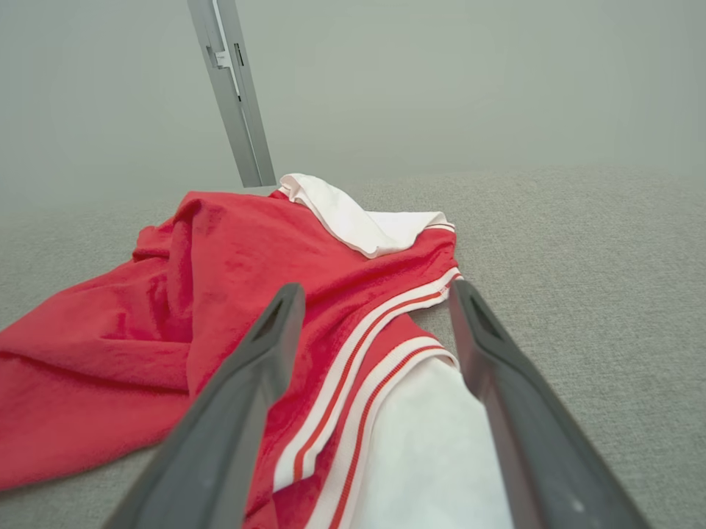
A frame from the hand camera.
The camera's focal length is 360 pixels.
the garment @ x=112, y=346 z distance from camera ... 7.4 in
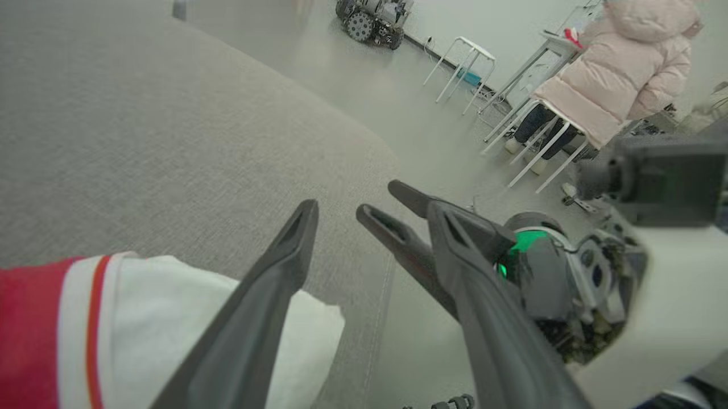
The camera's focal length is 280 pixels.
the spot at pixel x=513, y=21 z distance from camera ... 114.0 in
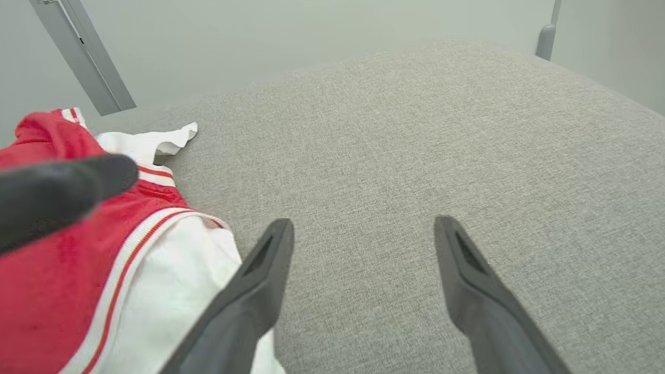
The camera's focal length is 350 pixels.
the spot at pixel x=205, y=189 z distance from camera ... 10.4 in
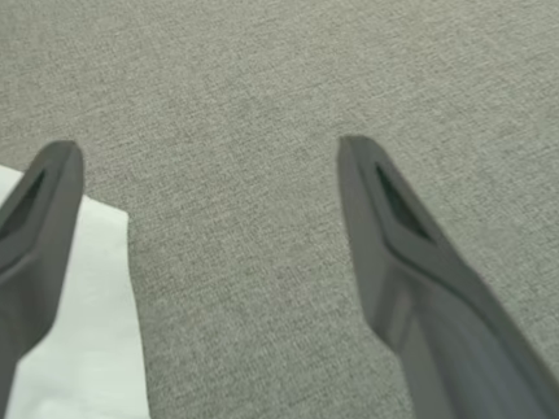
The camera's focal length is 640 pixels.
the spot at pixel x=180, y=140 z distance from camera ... 9.4 in
